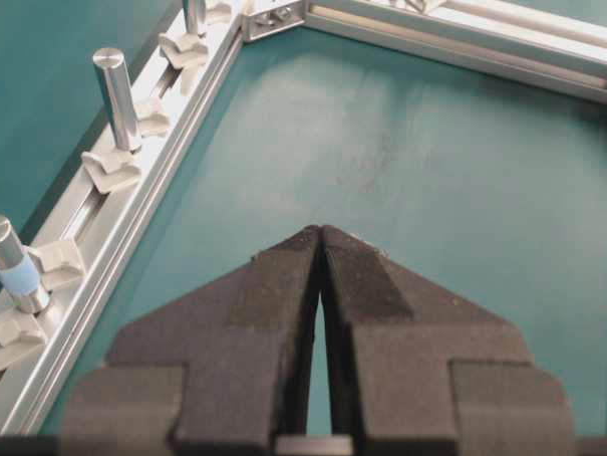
**Check whether the point at <555, 195> lies at a greater depth than the point at <575, 357>.**
Yep.

**the depth at the point at <48, 271>?**
24.3 cm.

**Please report the distance between the lens and the point at <378, 260>.**
12.0 cm.

**How far do you reckon the point at <154, 244> is from the point at <378, 260>?**
19.0 cm.

**What distance is the point at <416, 129> from the camera at?**
34.3 cm.

**Find out if the point at <276, 116> is farther than 20 cm from the camera**
Yep.

